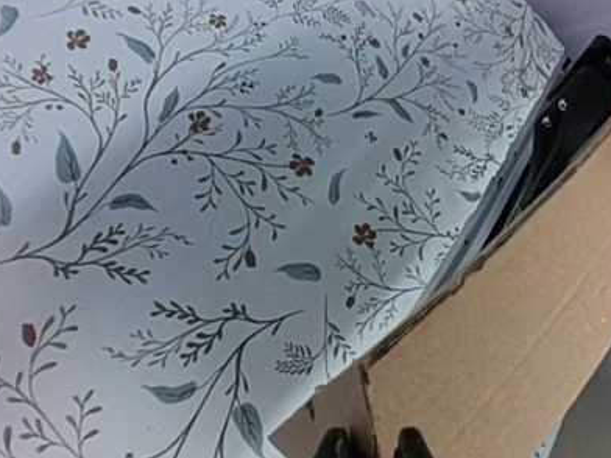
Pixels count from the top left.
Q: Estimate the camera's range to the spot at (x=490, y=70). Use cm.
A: 50.7
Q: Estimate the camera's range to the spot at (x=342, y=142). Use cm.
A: 37.6
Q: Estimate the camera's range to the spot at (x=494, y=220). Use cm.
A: 42.8
